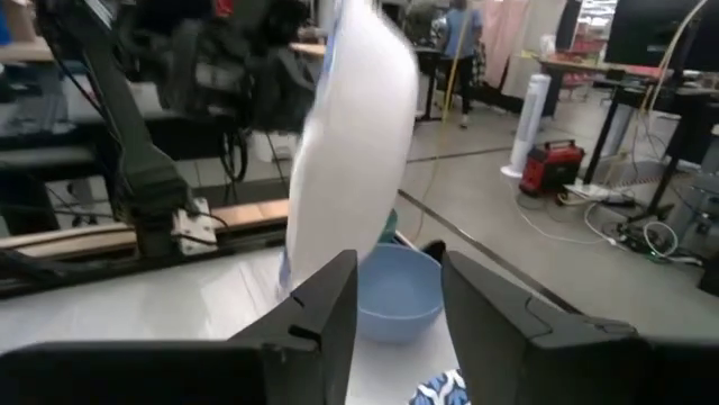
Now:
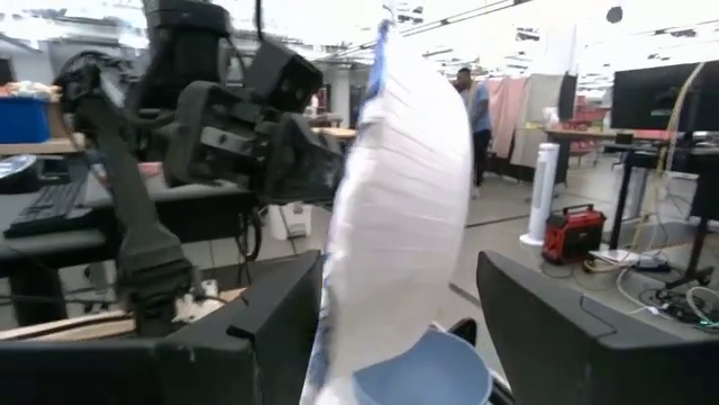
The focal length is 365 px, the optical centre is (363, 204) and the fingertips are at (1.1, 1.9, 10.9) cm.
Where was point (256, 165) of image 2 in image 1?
[245, 100]
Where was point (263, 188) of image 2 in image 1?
[252, 121]
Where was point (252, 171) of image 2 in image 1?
[241, 105]
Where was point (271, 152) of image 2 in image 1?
[259, 88]
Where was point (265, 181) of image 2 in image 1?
[254, 115]
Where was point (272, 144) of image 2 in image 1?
[260, 81]
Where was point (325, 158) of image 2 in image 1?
[309, 96]
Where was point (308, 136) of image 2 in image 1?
[293, 75]
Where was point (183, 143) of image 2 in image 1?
[180, 81]
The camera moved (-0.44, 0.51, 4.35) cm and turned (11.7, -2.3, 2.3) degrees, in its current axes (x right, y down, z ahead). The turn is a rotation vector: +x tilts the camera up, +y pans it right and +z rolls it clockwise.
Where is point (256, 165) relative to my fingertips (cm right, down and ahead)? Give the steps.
Same point in image 1: (245, 100)
Lens distortion: small, but there's too little parallax to triangulate reliably
Depth by eye ≈ 25.2 cm
Right of the camera = (x - centre x) * depth / focal length = (256 - 363) * 25.2 / 365 = -7.4 cm
Down from the camera = (y - centre y) * depth / focal length = (165 - 204) * 25.2 / 365 = -2.7 cm
Offset = (right, down, depth) - fingertips = (-7.4, -2.7, 25.2) - (1.1, 1.9, 10.9) = (-8.5, -4.6, 14.3) cm
Between the fingers? no
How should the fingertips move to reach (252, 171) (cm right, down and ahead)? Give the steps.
Same point in image 1: (241, 105)
Lens distortion: small, but there's too little parallax to triangulate reliably
Depth by eye ≈ 25.3 cm
Right of the camera = (x - centre x) * depth / focal length = (252 - 363) * 25.3 / 365 = -7.7 cm
Down from the camera = (y - centre y) * depth / focal length = (171 - 204) * 25.3 / 365 = -2.3 cm
Offset = (right, down, depth) - fingertips = (-7.7, -2.3, 25.3) - (1.1, 1.9, 10.9) = (-8.8, -4.2, 14.4) cm
Between the fingers? no
